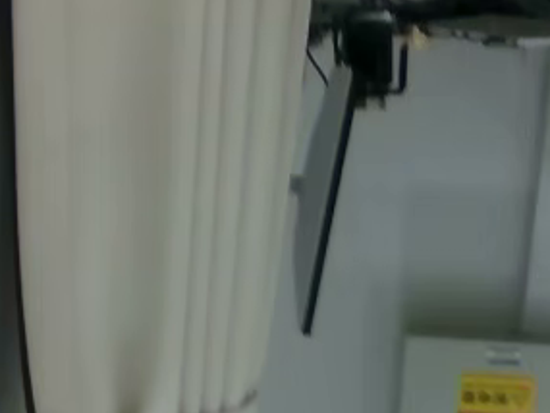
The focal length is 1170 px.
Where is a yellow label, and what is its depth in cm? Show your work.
Position in the image: (493, 400)
Edges: (458, 402), (535, 402)
Size in the image = 535 - 458 = 77 px
Physical size ≈ 18.9 cm
Distance from the camera = focal length * physical size / size in the image = 1170 * 18.9 / 77 = 287.2 cm
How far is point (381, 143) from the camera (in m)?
2.859
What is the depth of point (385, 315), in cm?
292.0
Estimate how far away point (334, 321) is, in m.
2.929
